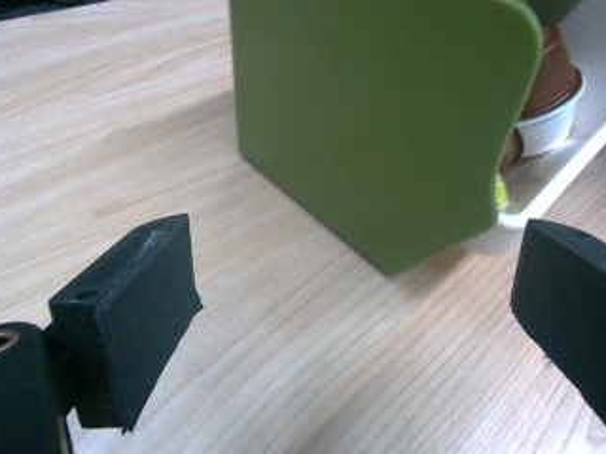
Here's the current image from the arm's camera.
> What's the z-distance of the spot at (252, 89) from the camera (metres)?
0.21
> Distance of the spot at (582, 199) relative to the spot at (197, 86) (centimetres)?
27
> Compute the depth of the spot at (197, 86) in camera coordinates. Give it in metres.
0.30
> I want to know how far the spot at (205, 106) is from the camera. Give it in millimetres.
284
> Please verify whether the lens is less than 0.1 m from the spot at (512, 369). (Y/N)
N
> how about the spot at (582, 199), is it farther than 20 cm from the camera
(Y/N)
Y
